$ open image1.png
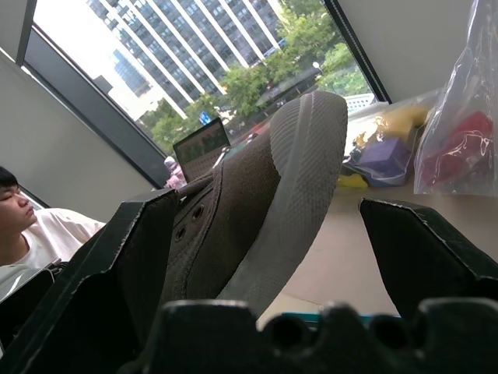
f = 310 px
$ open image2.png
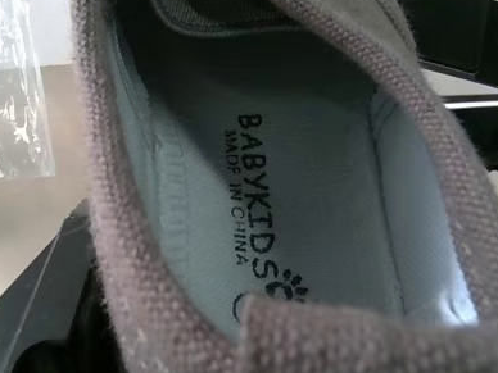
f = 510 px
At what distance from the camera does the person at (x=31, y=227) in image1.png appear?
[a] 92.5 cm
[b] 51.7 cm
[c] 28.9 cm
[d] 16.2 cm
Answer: [a] 92.5 cm
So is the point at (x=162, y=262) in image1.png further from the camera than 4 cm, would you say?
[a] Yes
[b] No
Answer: [a] Yes
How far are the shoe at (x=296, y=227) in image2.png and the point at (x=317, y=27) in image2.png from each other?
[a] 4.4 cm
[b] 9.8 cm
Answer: [a] 4.4 cm
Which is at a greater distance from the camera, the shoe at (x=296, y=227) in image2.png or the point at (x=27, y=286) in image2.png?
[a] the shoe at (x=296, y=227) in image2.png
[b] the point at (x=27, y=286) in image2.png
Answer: [a] the shoe at (x=296, y=227) in image2.png
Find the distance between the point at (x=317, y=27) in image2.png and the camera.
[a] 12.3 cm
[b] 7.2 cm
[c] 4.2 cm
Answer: [b] 7.2 cm
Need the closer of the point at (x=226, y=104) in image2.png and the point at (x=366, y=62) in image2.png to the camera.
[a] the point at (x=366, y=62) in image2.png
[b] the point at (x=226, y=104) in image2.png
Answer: [a] the point at (x=366, y=62) in image2.png
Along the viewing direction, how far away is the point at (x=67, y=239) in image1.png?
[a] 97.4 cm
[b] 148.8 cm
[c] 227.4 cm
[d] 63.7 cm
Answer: [a] 97.4 cm
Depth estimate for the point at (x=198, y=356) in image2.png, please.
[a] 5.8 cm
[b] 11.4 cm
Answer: [a] 5.8 cm
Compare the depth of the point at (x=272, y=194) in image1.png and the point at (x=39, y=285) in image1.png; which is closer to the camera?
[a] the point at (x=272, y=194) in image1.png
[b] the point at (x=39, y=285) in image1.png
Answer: [a] the point at (x=272, y=194) in image1.png
